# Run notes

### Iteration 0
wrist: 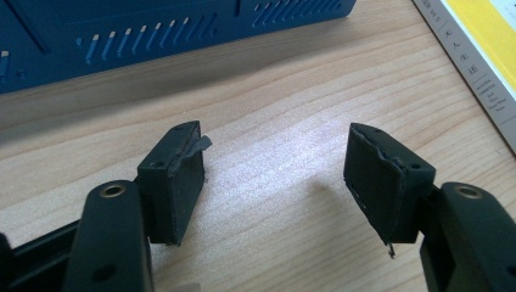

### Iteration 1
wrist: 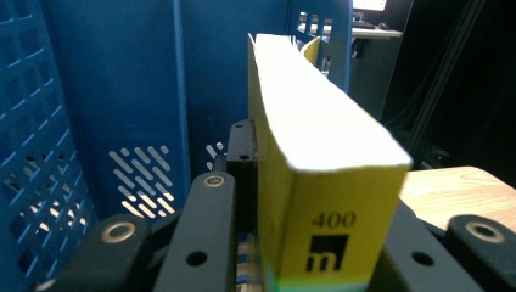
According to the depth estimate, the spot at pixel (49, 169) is 157mm from the camera.
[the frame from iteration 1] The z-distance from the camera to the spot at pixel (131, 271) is 50mm.
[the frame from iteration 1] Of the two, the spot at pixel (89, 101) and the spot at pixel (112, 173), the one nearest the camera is the spot at pixel (89, 101).
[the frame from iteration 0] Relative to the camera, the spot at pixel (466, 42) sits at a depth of 162mm.
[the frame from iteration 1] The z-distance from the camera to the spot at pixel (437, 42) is 1384mm.
